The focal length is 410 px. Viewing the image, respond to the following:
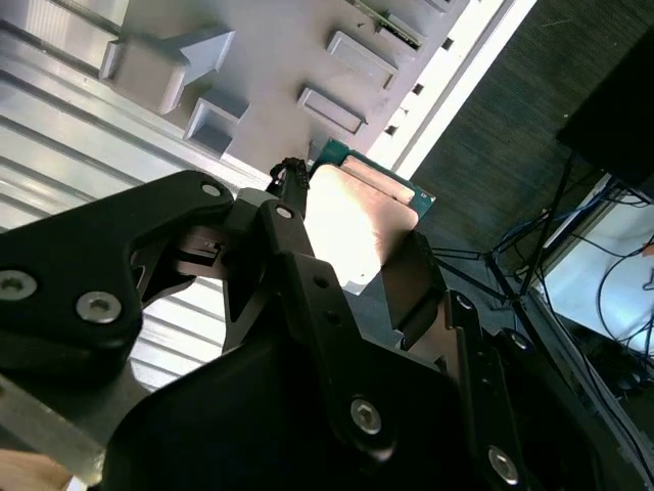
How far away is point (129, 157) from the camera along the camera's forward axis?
36.9 centimetres

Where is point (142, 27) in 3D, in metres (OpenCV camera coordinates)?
(-0.141, -0.166, 0.308)

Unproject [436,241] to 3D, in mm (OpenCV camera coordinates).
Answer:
(383, -1, 1398)

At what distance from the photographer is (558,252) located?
1.280 metres

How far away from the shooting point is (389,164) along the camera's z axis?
0.373m

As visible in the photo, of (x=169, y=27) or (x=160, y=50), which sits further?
(x=169, y=27)

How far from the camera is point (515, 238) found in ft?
4.131

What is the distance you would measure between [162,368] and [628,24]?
4.382ft

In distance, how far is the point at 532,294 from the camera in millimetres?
1118

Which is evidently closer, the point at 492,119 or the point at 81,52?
the point at 81,52

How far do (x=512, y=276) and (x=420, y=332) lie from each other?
143.1 cm

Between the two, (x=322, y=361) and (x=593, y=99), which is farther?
(x=593, y=99)

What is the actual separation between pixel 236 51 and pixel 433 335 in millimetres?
286

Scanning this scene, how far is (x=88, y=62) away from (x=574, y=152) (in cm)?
119.8

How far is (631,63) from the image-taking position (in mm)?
1050

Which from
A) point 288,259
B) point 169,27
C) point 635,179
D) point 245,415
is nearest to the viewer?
point 245,415

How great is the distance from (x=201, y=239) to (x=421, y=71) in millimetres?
279

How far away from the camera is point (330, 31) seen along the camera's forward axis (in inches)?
12.12

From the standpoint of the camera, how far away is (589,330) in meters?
1.531

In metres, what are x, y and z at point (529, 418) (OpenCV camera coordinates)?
(0.050, 0.044, 0.099)

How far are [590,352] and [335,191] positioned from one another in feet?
6.094

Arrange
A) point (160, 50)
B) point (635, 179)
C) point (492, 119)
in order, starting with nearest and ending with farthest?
point (160, 50)
point (635, 179)
point (492, 119)

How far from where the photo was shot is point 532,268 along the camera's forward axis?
43.29 inches
